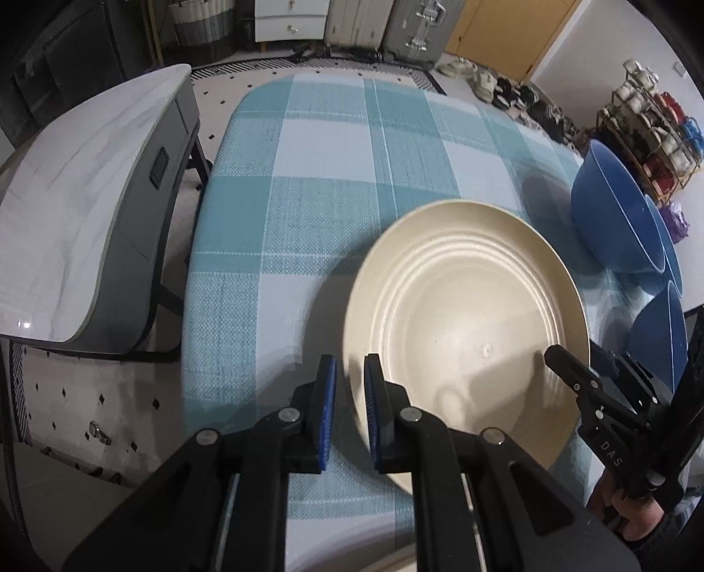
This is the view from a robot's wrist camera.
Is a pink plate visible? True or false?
false

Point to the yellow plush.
not found

Identify whichever of pixel [348, 516] and the cream plate seen at [467, 326] lies farther from the camera.
the cream plate seen at [467, 326]

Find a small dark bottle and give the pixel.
no small dark bottle visible

How far back from the lens is pixel [252, 419]? Roughly is fine.
13 cm

Pixel [246, 346] and pixel [359, 507]: distance? Roughly is fine.
11 cm

Where in the image do you see a checked tablecloth, and how far from the camera (in centimetres)?
[335, 185], 18 cm

